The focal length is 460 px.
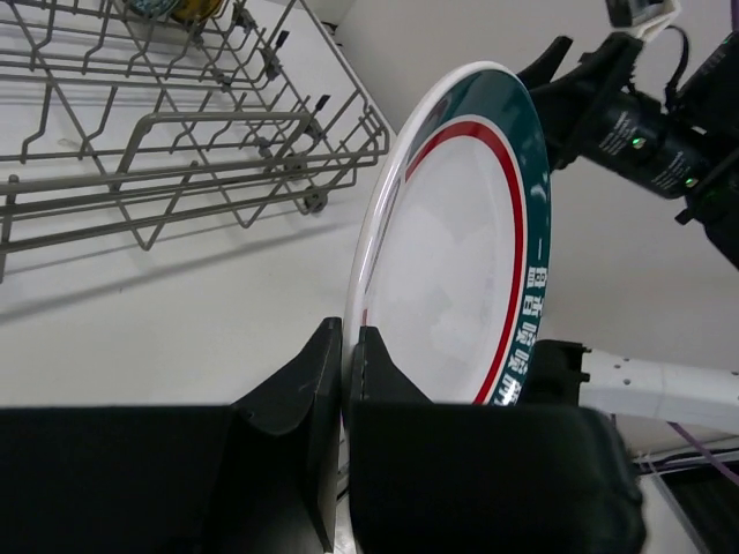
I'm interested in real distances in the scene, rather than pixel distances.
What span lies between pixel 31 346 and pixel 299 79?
1.890 ft

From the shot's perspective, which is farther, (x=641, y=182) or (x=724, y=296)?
(x=724, y=296)

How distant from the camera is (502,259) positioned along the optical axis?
261 millimetres

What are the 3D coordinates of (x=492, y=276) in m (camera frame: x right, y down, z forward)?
(0.070, -0.003, 0.258)

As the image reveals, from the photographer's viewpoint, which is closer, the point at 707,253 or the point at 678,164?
the point at 678,164

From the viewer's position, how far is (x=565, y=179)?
0.754m

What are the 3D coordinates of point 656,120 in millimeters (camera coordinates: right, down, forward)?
(215, -120, 336)

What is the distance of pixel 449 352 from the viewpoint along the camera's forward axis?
237 millimetres

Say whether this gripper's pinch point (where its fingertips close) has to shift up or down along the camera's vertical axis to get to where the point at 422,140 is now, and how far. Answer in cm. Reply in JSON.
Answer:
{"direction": "up", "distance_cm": 6.6}

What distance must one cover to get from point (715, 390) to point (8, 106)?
73.0cm

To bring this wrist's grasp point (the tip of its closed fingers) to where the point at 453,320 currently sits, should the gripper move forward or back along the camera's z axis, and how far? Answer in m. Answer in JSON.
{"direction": "forward", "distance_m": 0.086}

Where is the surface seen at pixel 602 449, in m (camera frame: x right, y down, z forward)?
(0.016, 0.012, 0.032)

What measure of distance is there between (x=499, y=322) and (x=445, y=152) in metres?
0.118

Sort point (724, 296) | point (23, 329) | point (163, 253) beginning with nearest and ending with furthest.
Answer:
point (23, 329) → point (163, 253) → point (724, 296)

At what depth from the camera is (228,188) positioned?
526mm

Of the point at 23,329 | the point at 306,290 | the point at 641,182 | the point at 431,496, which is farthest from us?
the point at 306,290

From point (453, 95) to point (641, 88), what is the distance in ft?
2.132

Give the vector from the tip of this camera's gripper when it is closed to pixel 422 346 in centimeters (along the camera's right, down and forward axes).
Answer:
(3.1, 1.4, 6.5)

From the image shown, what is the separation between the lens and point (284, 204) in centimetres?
58.1

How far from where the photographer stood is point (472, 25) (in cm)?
79.0

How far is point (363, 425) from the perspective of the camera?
34 millimetres

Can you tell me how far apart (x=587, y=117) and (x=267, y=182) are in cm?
37.9

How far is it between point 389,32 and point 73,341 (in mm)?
812

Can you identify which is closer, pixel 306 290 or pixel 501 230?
pixel 501 230

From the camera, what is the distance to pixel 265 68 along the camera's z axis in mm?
603

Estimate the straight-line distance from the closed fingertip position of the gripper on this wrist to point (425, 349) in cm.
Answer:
7.6

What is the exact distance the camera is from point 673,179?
35.4 cm
